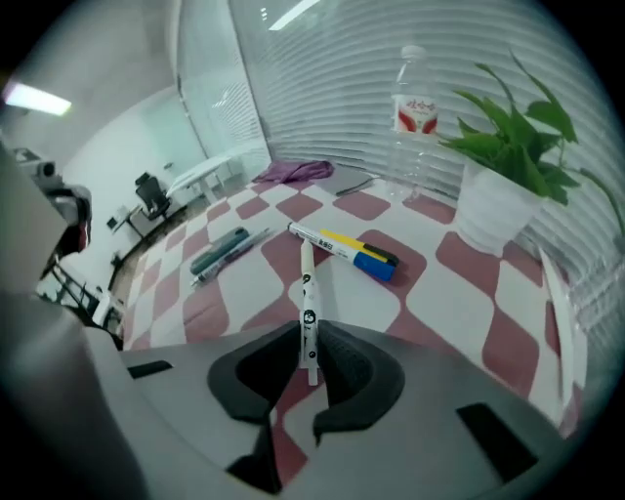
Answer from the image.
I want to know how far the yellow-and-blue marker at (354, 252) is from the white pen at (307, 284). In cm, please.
I'd say 5.9 cm.
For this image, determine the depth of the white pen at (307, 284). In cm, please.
The white pen at (307, 284) sits about 12.9 cm away.
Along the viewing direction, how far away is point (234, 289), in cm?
It's roughly 16.3 cm from the lens.
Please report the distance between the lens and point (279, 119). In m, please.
Roughly 0.450 m.
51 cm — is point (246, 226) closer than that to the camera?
yep
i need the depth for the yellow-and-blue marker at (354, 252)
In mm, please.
About 148 mm.
